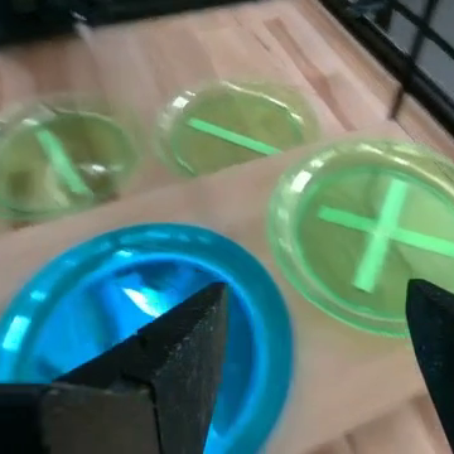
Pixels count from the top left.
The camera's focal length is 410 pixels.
If only the right half of the picture were kept, would the tabletop green plate at pixel <384, 218> be cropped out?
(A) no
(B) yes
A
Suppose the blue plate at pixel <104, 289> gets flicked horizontally so it crosses the whole picture before leaving. Does it go left or right?
(A) left
(B) right
B
